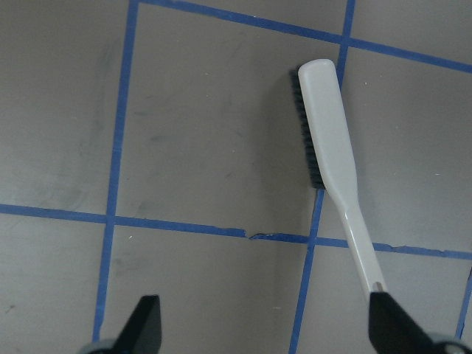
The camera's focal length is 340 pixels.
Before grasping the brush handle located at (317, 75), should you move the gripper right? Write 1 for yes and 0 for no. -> 1
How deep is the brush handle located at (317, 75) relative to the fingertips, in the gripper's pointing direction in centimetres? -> 19.7cm
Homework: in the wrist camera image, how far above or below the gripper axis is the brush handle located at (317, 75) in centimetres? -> 14.3cm up
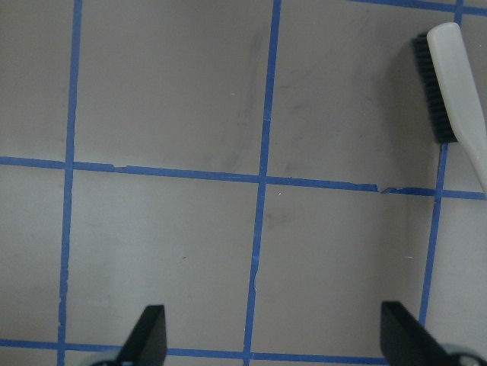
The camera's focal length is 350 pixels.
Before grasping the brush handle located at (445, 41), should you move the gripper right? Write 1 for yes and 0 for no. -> 1
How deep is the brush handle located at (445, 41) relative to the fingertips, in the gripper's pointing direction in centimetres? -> 26.3cm
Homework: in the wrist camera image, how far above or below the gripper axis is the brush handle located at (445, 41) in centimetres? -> 19.8cm up
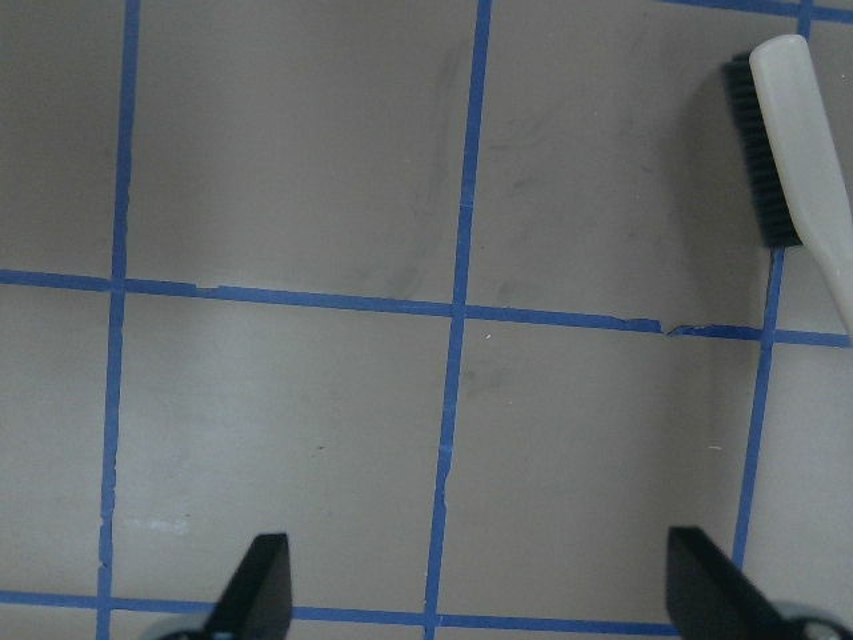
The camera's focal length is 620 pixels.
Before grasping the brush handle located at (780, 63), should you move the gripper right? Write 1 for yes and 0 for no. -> 1
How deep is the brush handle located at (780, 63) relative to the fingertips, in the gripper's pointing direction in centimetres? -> 26.0cm
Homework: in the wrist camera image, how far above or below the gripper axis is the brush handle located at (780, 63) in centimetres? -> 20.4cm up
